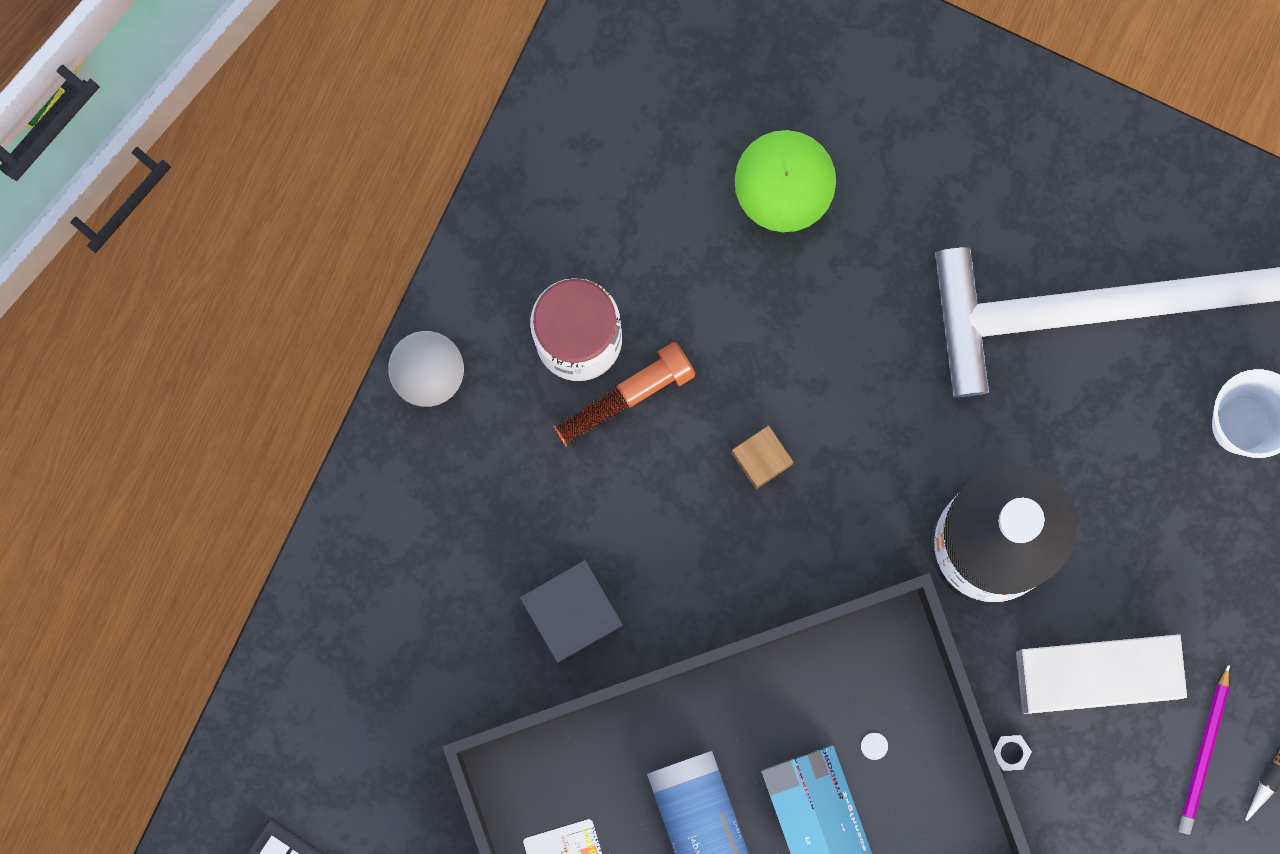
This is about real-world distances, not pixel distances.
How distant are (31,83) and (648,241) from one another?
1.826 ft

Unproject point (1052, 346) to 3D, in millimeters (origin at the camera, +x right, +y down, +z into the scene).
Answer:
(312, -61, 3240)

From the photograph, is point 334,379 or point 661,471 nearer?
point 661,471

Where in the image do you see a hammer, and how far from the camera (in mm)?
(1071, 309), 3217 mm

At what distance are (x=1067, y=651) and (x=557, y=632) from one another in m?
0.377

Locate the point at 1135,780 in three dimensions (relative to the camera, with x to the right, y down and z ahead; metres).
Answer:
(0.371, 0.265, 3.212)

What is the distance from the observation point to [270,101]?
4038 mm

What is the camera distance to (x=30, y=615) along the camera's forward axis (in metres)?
3.999

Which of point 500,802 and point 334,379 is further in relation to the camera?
point 334,379

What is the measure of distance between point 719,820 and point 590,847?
0.109 metres

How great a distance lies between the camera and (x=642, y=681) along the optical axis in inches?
123.89

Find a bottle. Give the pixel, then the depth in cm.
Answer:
(1003, 534), 293.2 cm

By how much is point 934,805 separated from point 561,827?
11.02 inches

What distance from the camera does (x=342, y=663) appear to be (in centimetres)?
322.5

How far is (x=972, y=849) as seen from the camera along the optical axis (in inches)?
126.21

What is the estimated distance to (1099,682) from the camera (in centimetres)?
315.8

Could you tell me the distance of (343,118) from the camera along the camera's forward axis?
4.036 m

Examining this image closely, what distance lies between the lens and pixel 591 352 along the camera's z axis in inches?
122.58
